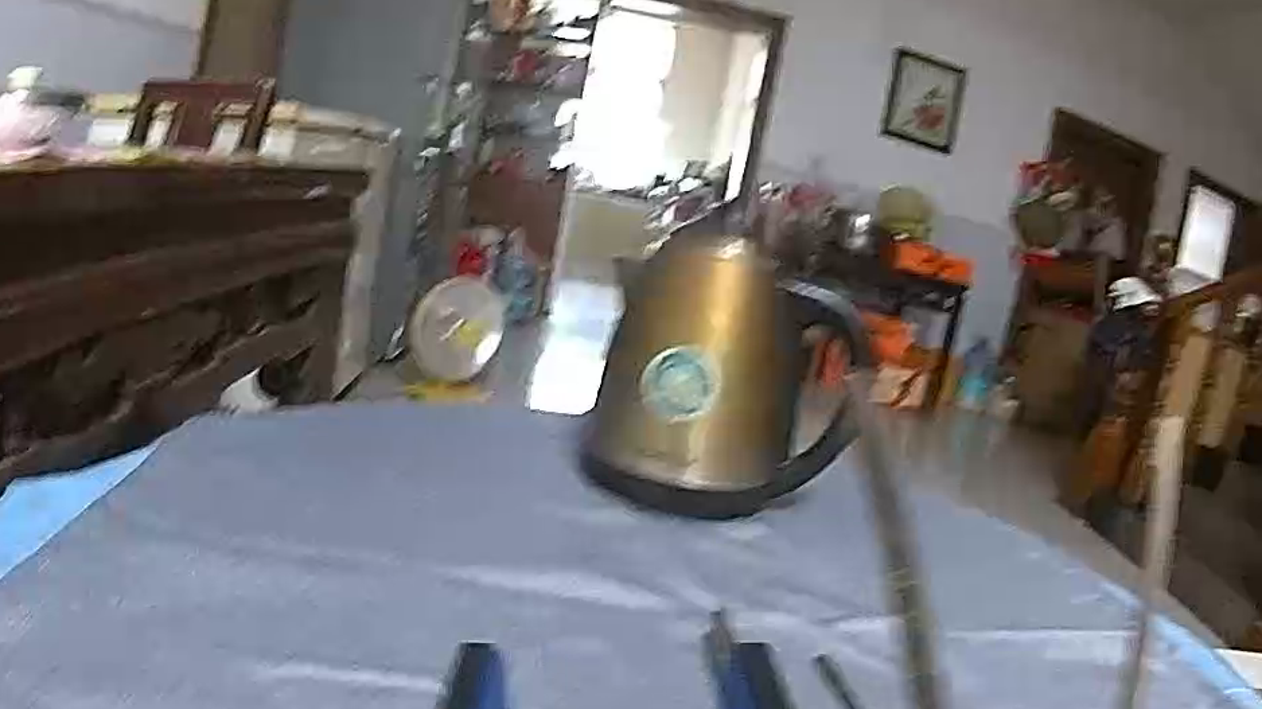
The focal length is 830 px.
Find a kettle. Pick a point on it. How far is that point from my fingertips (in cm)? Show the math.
Where the fingertips would meet: pixel (604, 672), depth ≈ 13.1 cm
Kettle: pixel (701, 378), depth ≈ 60.6 cm
Ahead = object depth - fingertip depth = 60.6 - 13.1 = 47.5 cm
Right of the fingertips ≈ 7.0 cm
Down from the fingertips ≈ -9.2 cm
Straight-line distance = √(ahead² + right² + down²) = √(47.5² + 7.0² + (-9.2)²) = 48.9 cm
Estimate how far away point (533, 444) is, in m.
0.737
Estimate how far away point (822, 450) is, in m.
0.654
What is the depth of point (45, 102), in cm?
73.6
